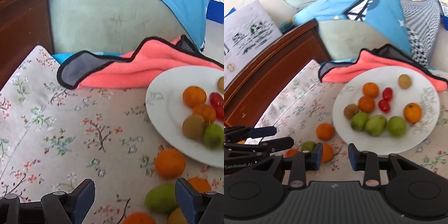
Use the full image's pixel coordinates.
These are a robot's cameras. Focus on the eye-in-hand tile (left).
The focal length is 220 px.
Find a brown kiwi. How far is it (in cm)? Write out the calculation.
Position in the image: (193, 126)
Edge pixels: (182, 123), (203, 129)
Apparent span = sqrt((203 - 182)^2 + (129 - 123)^2) = 22 px
Actual span: about 2.6 cm
Depth = focal length * actual span / apparent span = 220 * 2.6 / 22 = 26.0 cm
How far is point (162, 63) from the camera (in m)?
0.350
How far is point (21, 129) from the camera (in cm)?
26.9
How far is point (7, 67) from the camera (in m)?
0.280
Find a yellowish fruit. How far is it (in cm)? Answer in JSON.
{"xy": [177, 222], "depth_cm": 18.2}
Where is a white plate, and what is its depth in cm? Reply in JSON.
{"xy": [159, 103], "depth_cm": 30.1}
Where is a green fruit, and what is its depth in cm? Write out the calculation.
Position in the image: (160, 202)
Edge pixels: (158, 185), (162, 214)
Apparent span = sqrt((162 - 158)^2 + (214 - 185)^2) = 29 px
Actual span: about 2.8 cm
Depth = focal length * actual span / apparent span = 220 * 2.8 / 29 = 21.2 cm
